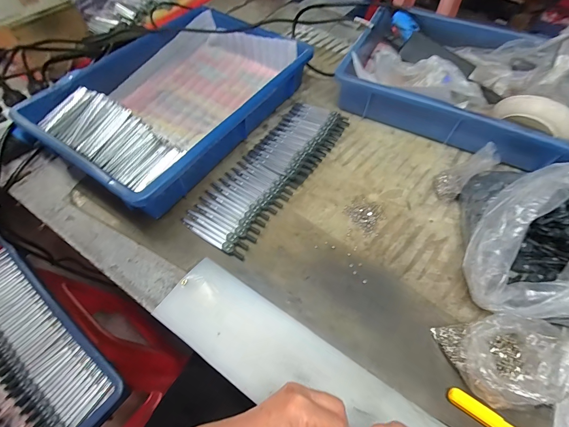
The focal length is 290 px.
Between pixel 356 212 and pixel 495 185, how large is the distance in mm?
193

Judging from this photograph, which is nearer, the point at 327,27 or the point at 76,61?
the point at 76,61

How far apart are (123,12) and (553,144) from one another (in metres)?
0.844

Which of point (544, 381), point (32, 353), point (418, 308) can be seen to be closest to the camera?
point (544, 381)

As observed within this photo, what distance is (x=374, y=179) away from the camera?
1.580 ft

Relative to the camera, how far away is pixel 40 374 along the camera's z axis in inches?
17.03

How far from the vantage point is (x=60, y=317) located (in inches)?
19.15

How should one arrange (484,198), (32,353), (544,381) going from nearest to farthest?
(544,381) → (484,198) → (32,353)

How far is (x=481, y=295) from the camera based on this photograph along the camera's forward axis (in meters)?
0.349

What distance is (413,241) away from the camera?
42.3 centimetres

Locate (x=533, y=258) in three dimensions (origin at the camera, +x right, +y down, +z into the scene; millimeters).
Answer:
(333, 60, 395)

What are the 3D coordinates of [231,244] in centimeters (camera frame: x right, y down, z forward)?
(-7.2, 4.3, 40.0)

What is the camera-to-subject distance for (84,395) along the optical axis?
1.400 ft

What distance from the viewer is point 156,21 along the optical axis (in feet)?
2.193

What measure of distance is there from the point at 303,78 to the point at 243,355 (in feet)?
1.689

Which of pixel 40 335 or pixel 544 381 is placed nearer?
pixel 544 381

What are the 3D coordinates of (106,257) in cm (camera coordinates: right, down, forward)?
(-23.8, 5.9, 38.9)

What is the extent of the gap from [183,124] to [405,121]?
0.387m

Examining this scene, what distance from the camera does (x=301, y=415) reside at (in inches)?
8.77

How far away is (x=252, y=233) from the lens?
416mm

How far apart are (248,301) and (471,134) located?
1.426 ft

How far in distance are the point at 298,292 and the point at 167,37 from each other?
539mm

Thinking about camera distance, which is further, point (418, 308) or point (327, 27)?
point (327, 27)
